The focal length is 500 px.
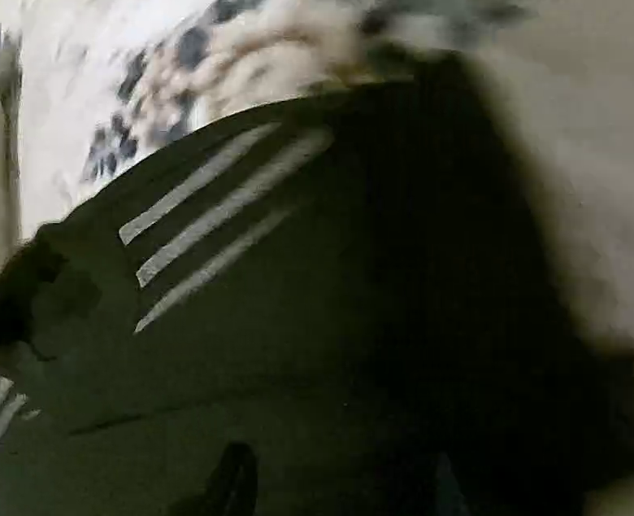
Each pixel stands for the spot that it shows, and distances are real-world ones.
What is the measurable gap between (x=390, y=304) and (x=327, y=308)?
0.017m

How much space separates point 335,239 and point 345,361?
1.29 inches

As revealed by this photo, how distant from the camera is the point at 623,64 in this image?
4.95 inches

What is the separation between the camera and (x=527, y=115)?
14.0 centimetres

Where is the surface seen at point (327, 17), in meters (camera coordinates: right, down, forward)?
(0.003, -0.094, 0.180)

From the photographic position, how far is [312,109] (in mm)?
148

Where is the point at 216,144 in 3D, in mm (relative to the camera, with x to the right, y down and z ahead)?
(-33, -38, 162)

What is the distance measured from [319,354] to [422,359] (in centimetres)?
2.8

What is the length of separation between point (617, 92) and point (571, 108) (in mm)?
16

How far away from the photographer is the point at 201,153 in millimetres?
165

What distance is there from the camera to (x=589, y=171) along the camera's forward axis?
129mm

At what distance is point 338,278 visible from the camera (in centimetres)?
13.3

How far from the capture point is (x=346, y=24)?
0.575 feet

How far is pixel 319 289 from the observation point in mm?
135

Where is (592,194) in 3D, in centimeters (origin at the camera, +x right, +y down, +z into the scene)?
(7.8, -2.0, 12.8)

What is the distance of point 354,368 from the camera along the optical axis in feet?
0.416
